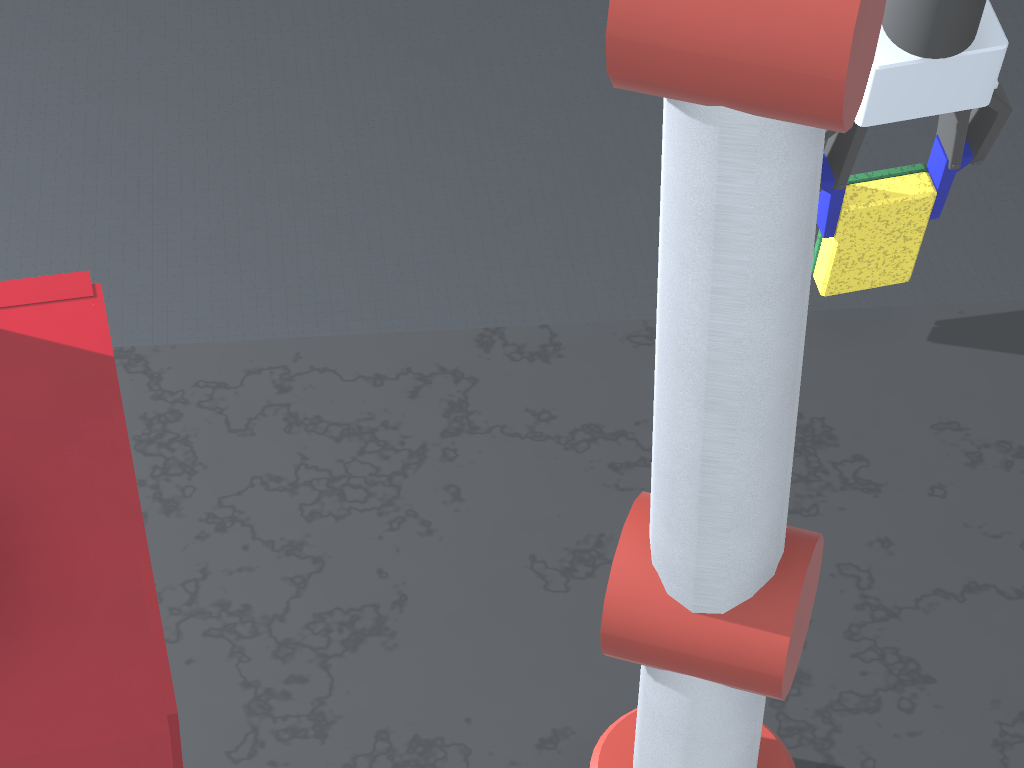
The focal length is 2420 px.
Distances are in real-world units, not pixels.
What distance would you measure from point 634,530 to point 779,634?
0.267 ft

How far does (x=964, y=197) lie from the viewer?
3.008 metres

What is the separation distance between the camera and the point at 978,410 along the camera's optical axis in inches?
58.31

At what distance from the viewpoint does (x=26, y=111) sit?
3.107m

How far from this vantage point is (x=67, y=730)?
29.10 inches

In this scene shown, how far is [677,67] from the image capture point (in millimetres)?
852

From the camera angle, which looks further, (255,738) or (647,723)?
(255,738)

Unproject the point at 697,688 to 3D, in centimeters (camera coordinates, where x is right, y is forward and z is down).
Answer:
(8.6, 112.7, 14.2)

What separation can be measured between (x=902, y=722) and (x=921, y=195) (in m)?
0.337

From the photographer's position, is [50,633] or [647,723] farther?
[647,723]

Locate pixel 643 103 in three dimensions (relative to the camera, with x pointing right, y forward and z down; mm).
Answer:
(171, 3154, -366)

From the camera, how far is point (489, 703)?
4.221 ft

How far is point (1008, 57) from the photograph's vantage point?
326.1 cm

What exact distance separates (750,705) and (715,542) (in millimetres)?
127

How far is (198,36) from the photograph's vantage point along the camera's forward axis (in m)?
3.254

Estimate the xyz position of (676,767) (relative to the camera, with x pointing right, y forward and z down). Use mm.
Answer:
(79, 1166, 185)

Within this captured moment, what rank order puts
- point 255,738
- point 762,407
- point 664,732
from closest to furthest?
point 762,407 < point 664,732 < point 255,738

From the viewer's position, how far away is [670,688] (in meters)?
1.135

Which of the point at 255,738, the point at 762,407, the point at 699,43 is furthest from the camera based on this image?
the point at 255,738

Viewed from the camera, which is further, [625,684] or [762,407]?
[625,684]

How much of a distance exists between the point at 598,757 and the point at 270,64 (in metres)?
2.115

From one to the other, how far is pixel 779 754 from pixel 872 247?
0.385 m

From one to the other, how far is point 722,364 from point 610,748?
12.44 inches
